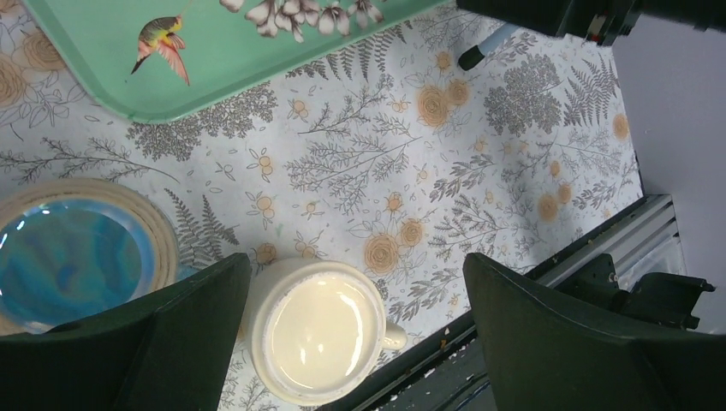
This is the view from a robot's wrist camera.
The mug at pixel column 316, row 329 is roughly 99 mm across.
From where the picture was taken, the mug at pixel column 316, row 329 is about 255 mm away.
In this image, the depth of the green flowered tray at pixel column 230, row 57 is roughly 307 mm.
